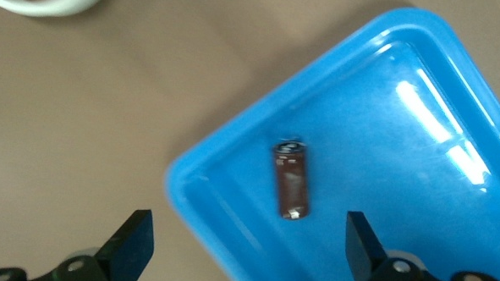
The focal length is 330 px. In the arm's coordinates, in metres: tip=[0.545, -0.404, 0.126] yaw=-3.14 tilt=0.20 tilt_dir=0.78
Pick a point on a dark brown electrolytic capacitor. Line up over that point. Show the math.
Dark brown electrolytic capacitor: pixel (288, 154)
Where the gripper would land: (276, 151)
Offset right in the picture ~ 0.010 m
Offset up in the picture ~ -0.001 m
Picture right, in the arm's axes = (cos(yaw), sin(yaw)) = (cos(-3.14), sin(-3.14)) = (-1.000, -0.002)
Picture up, in the arm's axes = (-sin(yaw), cos(yaw)) = (0.002, -1.000)
Move = offset right * picture right + offset up * picture up = 0.010 * (-1.000, -0.002) + (-0.001) * (0.002, -1.000) = (-0.010, 0.001) m
Goal = tip + move = (0.545, -0.404) + (-0.010, 0.001) = (0.535, -0.403) m
Length of the move = sqrt((-0.010)**2 + 0.001**2) = 0.010 m
Lined up already (within 0.02 m)? 0.010 < 0.02, so yes
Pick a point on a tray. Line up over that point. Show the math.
Tray: pixel (414, 146)
Where the gripper would land: (276, 151)
Offset right in the picture ~ 0.113 m
Offset up in the picture ~ 0.002 m
Picture right, in the arm's axes = (cos(yaw), sin(yaw)) = (cos(-3.14), sin(-3.14)) = (-1.000, -0.002)
Picture up, in the arm's axes = (-sin(yaw), cos(yaw)) = (0.002, -1.000)
Move = offset right * picture right + offset up * picture up = 0.113 * (-1.000, -0.002) + 0.002 * (0.002, -1.000) = (-0.113, -0.002) m
Goal = tip + move = (0.545, -0.404) + (-0.113, -0.002) = (0.432, -0.406) m
Length of the move = sqrt((-0.113)**2 + (-0.002)**2) = 0.113 m
Lined up already (within 0.02 m)? 0.113 >= 0.02, so no
